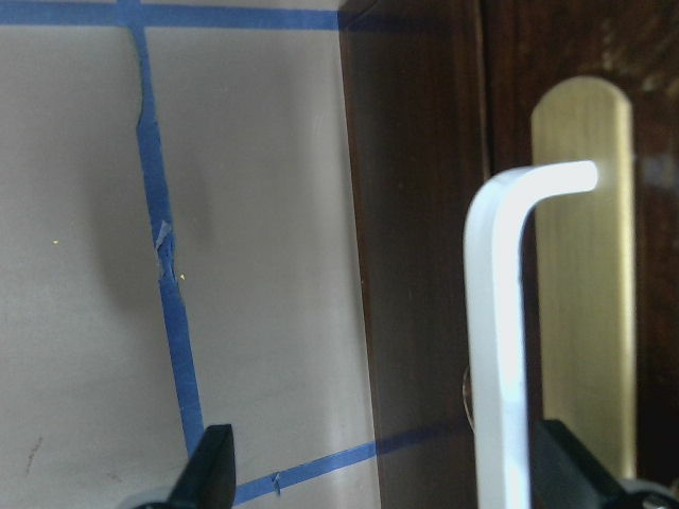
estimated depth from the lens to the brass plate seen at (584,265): 5.1 inches
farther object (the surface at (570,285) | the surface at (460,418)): The surface at (460,418)
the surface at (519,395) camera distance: 4.8 inches
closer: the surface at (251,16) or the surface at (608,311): The surface at (608,311)
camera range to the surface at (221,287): 9.9 inches
